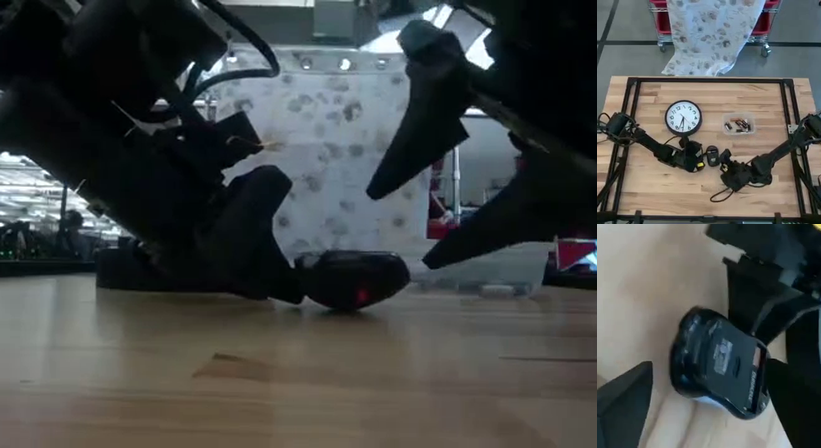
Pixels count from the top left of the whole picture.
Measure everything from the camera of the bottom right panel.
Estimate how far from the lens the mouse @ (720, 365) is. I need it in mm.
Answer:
about 145 mm
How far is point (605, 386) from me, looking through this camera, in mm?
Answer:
about 72 mm
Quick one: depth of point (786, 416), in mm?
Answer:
about 90 mm
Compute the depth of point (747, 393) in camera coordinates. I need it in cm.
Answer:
about 15.8 cm
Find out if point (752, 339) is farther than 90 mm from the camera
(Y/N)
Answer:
Y
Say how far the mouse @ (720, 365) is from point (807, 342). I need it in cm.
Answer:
about 18.8 cm
